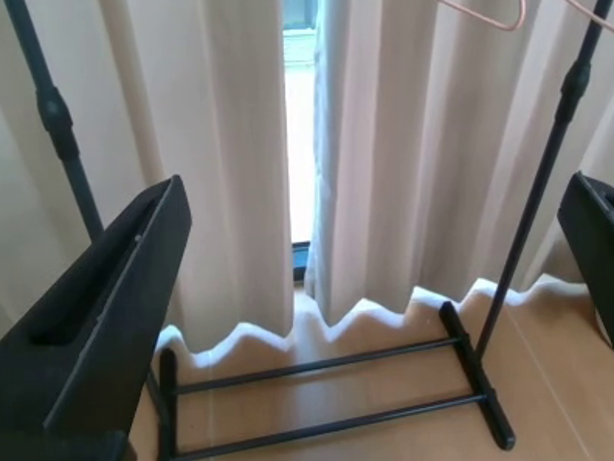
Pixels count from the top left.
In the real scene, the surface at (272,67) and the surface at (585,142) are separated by 0.71 m, point to point.
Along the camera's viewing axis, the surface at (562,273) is 1.45 m out.
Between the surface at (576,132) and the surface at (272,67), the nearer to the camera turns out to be the surface at (272,67).
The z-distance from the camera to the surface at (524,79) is 0.94 m.
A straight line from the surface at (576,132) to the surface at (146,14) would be 0.89 m long.
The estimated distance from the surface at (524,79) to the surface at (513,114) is 0.08 m.
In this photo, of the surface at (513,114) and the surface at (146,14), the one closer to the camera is the surface at (146,14).
